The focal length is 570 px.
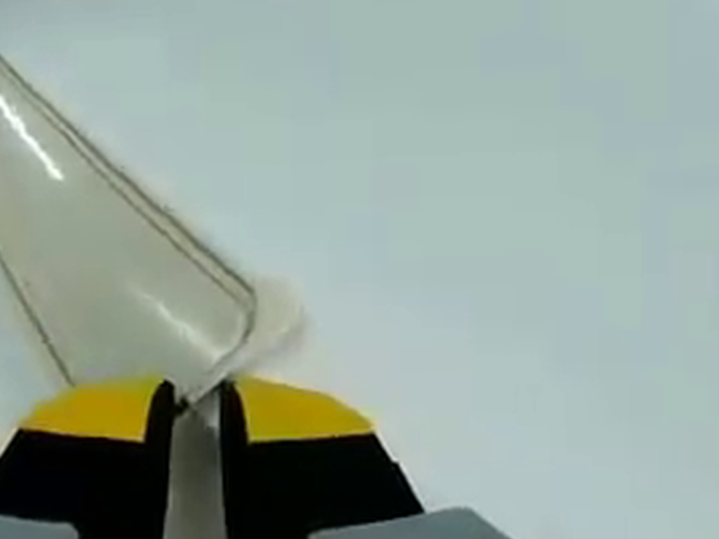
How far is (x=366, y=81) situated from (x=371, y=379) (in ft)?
0.326

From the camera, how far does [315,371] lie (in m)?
0.132

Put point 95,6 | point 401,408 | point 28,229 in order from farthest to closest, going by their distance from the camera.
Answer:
point 95,6 > point 28,229 > point 401,408

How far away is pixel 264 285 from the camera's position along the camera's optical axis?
0.146 metres

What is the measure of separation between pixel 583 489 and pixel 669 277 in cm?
5.3

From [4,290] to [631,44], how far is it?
0.224 metres

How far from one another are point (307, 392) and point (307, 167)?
3.12 inches

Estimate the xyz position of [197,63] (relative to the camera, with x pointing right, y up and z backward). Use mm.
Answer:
(-63, 81, -204)

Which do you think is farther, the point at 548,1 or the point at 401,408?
the point at 548,1

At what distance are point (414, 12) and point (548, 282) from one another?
118 mm

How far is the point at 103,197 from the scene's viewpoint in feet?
0.569

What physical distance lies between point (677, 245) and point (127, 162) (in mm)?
173

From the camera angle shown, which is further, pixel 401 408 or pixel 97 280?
pixel 97 280

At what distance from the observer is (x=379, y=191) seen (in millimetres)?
155

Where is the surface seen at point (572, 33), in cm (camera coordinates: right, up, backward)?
(7.7, 7.3, -17.2)

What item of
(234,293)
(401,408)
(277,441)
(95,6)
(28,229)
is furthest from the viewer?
(95,6)

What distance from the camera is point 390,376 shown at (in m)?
0.128

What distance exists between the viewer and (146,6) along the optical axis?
0.238 m

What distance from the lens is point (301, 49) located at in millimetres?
195

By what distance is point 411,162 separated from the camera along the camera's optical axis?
159 mm

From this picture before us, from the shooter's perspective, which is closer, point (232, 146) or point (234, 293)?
point (234, 293)

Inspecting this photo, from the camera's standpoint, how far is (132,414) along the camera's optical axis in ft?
0.300

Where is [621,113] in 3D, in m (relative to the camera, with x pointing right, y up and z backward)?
(0.080, 0.040, -0.152)
